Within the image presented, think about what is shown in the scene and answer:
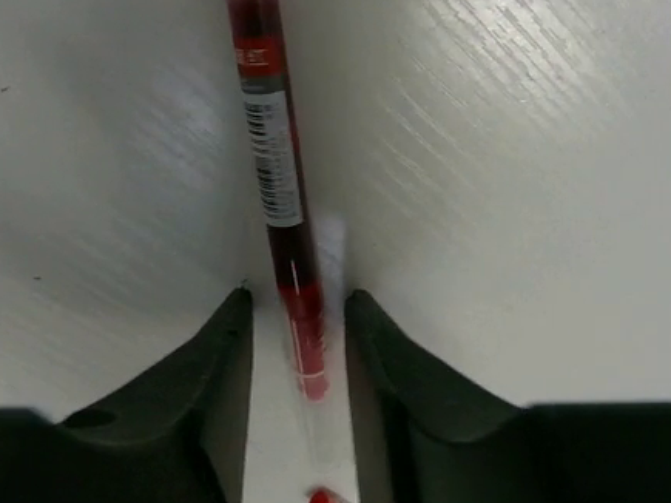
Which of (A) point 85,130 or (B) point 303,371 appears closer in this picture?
(A) point 85,130

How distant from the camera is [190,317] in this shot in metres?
0.15

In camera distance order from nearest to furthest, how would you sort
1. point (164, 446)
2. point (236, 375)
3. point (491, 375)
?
point (164, 446) → point (236, 375) → point (491, 375)

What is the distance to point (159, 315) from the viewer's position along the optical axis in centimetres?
15.2

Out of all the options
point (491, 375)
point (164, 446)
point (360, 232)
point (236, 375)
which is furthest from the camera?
point (491, 375)

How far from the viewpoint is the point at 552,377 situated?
0.17 metres

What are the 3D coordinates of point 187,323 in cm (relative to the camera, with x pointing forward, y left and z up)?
(15.4, 3.8, -1.8)

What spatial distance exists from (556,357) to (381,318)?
0.211 feet

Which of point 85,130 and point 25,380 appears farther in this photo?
point 25,380

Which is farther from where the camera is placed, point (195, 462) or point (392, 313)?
point (392, 313)

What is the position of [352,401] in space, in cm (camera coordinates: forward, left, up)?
(12.4, -0.3, -3.0)

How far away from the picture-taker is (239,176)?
0.423 feet

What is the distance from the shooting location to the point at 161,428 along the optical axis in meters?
0.07

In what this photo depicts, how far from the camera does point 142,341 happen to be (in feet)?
0.52

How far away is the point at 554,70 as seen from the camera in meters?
0.12

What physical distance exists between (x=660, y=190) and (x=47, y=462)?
0.13m

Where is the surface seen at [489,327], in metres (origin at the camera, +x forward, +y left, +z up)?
(0.155, -0.038, -0.019)

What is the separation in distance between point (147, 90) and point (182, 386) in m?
0.06

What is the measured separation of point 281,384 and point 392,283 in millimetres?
45

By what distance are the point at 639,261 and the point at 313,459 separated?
10.7cm

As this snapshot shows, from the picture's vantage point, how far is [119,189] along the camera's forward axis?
0.13 meters

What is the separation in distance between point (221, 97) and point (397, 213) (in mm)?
46

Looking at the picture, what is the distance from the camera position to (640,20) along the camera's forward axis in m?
0.11
